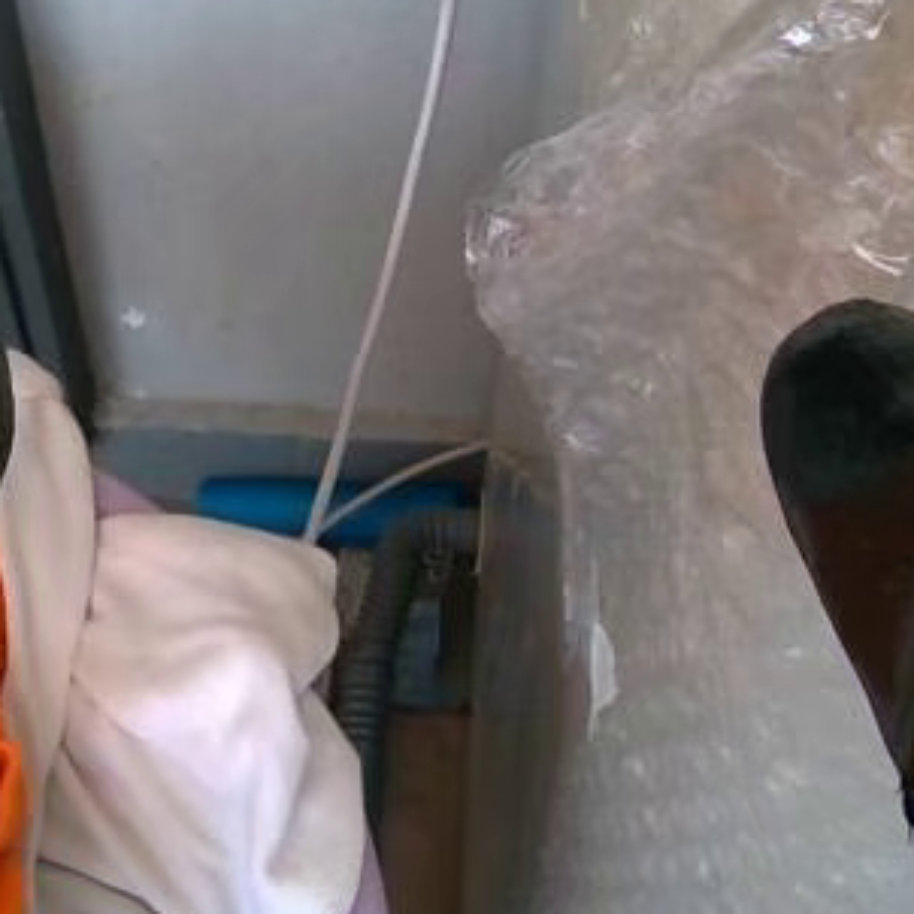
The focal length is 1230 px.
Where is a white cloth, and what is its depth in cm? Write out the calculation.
Location: (201, 827)
Edge pixels: (3, 704), (325, 665)
Span in pixels = sqrt((325 - 3)**2 + (704 - 665)**2) = 324 px
Physical span ~ 7.4 cm
Distance = focal length * physical span / span in pixels = 1230 * 7.4 / 324 = 28.1 cm
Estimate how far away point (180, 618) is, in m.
0.30
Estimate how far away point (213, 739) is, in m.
0.28
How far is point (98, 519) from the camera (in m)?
0.33
